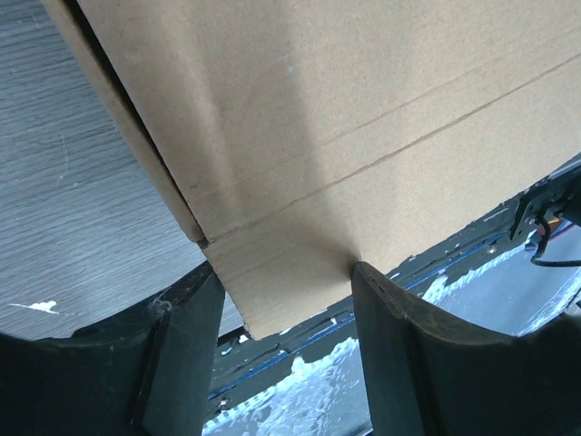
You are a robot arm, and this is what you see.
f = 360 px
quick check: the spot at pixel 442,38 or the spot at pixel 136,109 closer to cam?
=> The spot at pixel 136,109.
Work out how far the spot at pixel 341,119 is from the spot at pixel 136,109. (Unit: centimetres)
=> About 6.0 cm.
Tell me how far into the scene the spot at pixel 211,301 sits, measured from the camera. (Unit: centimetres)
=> About 12.2 cm.
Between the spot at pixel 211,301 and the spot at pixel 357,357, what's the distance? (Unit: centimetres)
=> About 34.9 cm.
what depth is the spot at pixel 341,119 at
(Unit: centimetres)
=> About 11.4 cm.
